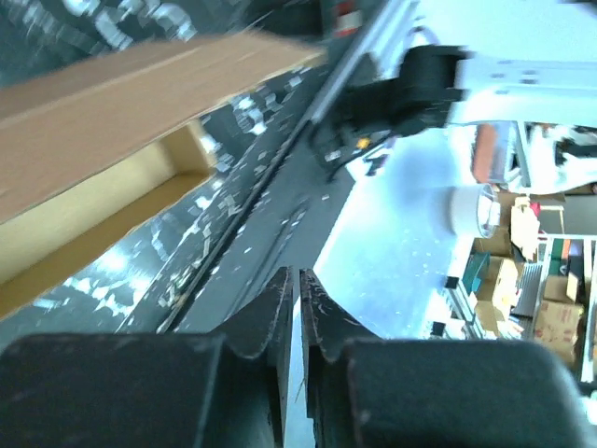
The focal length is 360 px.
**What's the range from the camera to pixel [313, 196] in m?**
Roughly 0.45 metres from the viewpoint.

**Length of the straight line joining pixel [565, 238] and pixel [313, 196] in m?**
Roughly 3.79 metres in a straight line.

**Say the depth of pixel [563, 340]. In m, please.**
Its depth is about 2.94 metres.

